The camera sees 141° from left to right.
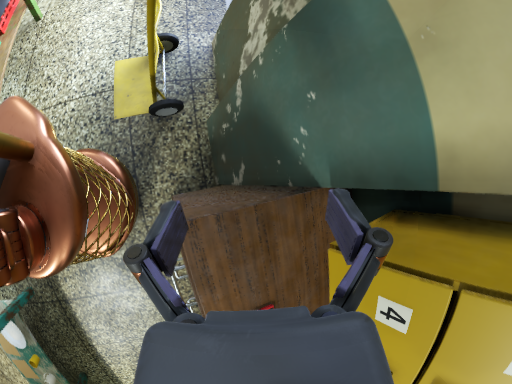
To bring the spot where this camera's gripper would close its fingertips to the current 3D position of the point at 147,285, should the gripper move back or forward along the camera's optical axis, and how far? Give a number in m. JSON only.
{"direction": "back", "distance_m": 0.055}

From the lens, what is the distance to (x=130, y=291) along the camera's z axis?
102.3cm

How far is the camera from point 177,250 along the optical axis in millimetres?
117

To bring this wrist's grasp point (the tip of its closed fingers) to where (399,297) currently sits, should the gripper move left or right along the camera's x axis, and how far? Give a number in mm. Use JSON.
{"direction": "right", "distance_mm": 157}

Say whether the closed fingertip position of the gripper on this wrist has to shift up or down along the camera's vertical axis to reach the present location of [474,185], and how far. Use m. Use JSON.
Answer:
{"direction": "up", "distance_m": 0.019}

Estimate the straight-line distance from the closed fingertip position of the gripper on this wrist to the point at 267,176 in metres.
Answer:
0.499

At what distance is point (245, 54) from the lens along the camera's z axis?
2.581 ft

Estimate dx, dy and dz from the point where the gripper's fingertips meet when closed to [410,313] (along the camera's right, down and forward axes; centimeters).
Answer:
(16.7, 12.0, 1.7)

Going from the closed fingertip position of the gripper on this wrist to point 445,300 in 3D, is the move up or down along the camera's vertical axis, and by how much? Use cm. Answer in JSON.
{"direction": "down", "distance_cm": 9.0}

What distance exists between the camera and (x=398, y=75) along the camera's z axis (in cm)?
21.0

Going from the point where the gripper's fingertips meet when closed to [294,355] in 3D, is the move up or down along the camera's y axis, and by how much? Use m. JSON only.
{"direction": "down", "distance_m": 0.029}

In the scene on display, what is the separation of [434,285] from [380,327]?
105 millimetres

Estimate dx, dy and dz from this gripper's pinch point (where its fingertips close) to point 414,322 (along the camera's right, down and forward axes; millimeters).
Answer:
(173, 130, 11)

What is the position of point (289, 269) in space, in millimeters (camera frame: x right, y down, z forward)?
(67, 156, 395)

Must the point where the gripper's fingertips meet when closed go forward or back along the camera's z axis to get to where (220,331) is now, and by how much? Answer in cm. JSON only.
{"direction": "back", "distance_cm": 8.9}

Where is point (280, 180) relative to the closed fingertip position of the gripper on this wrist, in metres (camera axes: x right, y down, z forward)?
(0.068, -0.043, 0.430)

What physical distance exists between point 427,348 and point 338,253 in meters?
0.177

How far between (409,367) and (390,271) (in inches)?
5.80

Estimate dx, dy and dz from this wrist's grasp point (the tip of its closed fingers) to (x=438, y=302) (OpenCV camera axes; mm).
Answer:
(176, 94, -12)

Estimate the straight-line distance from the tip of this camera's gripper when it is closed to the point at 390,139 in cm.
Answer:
24.7
